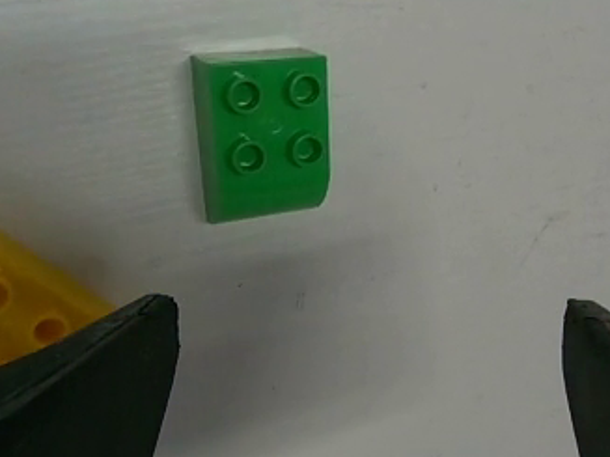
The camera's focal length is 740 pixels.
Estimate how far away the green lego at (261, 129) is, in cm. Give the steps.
Actual size ≈ 4.3 cm
Opposite edges: (257, 53), (267, 213)
Size in the image = √((267 − 257)² + (213 − 53)²) = 160 px
Depth = focal length × actual size ÷ size in the image = 740 × 4.3 ÷ 160 = 19.9 cm
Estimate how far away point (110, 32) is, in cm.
18.4
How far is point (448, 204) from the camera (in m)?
0.25
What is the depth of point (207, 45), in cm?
19.6
